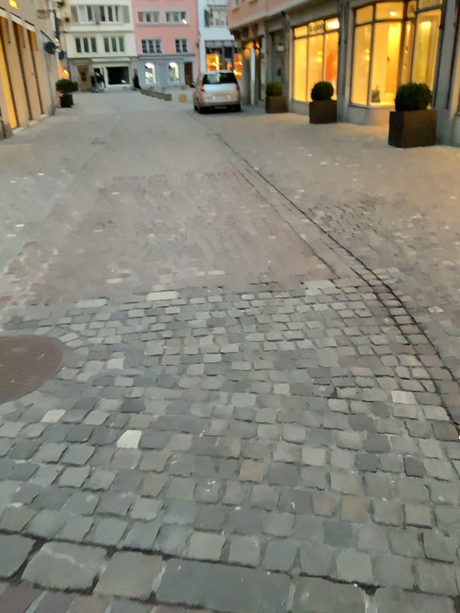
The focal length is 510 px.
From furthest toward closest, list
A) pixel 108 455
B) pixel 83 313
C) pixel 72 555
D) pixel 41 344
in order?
pixel 83 313 → pixel 41 344 → pixel 108 455 → pixel 72 555

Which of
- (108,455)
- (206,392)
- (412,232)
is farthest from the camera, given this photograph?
(412,232)

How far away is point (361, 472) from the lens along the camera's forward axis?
182 cm

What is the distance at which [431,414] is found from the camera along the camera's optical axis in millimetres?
2135

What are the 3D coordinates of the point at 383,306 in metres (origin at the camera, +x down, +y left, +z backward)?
(0.04, -0.97, -3.18)

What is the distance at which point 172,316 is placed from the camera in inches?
123

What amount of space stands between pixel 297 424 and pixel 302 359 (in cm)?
55

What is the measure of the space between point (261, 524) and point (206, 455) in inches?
15.2

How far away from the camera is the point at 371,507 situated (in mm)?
1658

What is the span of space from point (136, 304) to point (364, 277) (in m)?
1.63

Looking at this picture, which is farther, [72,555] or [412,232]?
[412,232]

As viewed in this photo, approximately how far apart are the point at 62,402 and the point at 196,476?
0.82m

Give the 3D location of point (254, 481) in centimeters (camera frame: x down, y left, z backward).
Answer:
(64, -9, -179)

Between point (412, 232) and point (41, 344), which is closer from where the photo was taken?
point (41, 344)

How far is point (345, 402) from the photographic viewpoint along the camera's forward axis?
87.8 inches

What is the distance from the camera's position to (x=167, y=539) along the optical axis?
1571 mm

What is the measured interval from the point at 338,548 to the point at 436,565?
0.91 ft

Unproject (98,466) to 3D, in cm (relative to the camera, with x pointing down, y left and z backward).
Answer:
(62, 48, -188)

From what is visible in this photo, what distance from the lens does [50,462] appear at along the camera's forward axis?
192cm

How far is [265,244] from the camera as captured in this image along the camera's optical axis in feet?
14.6

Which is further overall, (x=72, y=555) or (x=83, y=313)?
(x=83, y=313)

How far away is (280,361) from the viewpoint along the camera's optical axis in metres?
2.58

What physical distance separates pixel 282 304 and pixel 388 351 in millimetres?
804
